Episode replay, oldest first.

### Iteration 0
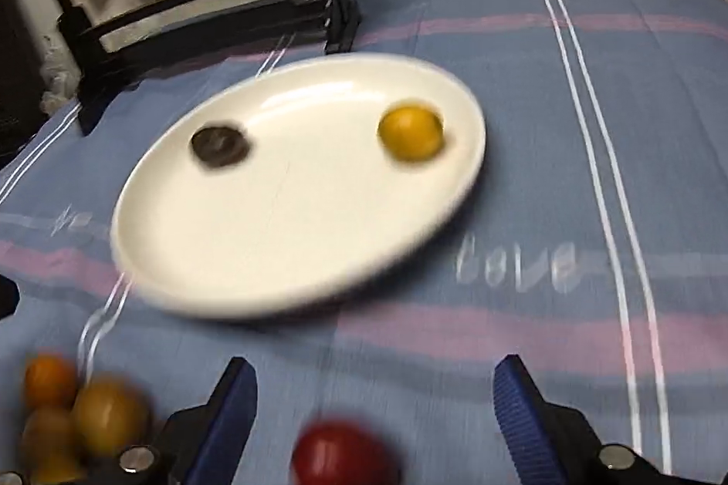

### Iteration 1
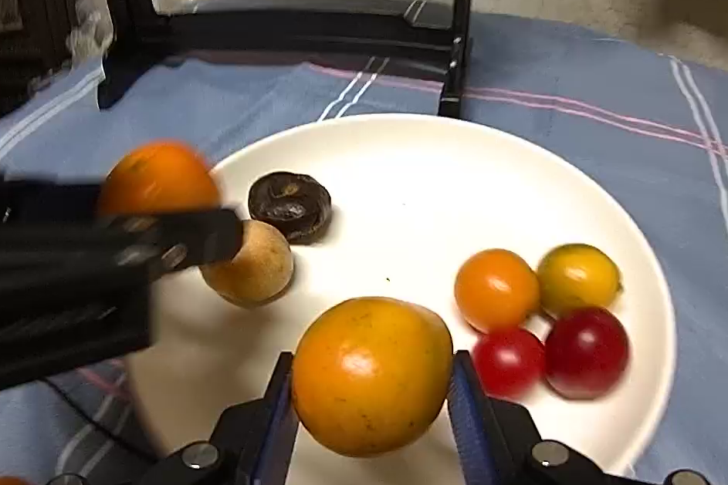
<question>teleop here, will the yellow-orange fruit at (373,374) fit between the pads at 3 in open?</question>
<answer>Yes</answer>
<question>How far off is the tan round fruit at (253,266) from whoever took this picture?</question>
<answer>About 8.4 in</answer>
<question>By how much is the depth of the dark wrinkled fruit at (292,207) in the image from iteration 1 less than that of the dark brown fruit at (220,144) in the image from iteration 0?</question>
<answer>3.6 in</answer>
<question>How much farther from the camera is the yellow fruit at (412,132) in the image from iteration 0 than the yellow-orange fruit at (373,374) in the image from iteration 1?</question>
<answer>7.5 in</answer>
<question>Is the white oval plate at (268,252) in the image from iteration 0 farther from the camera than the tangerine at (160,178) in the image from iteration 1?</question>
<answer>Yes</answer>
